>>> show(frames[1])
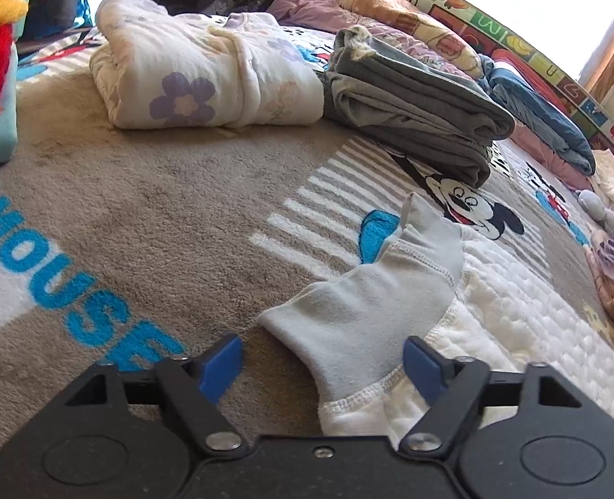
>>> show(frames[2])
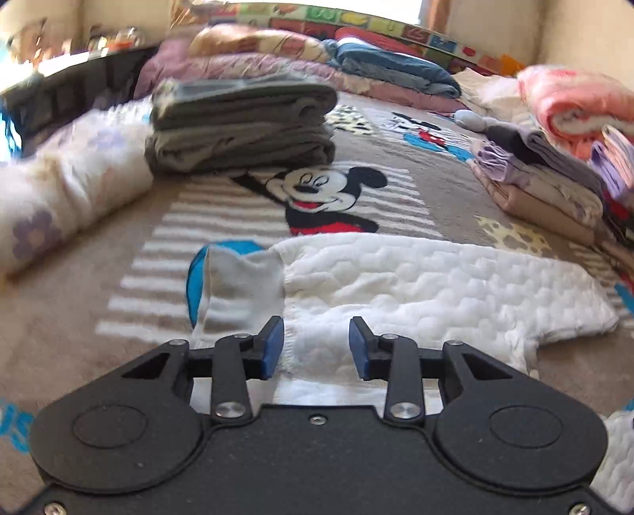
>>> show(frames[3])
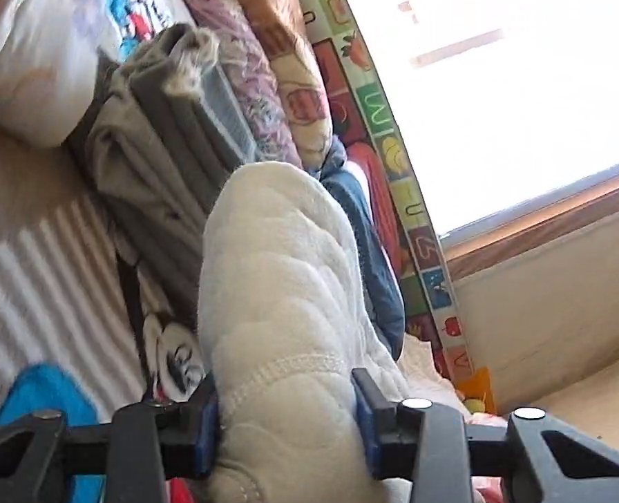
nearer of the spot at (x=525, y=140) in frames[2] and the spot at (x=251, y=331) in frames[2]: The spot at (x=251, y=331) in frames[2].
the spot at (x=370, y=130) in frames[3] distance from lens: 162.2 cm.
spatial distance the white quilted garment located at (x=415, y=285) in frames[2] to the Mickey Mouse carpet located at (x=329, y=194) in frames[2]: 16.8 cm.
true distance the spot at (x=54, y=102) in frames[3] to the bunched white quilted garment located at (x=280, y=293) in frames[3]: 20.9 cm.
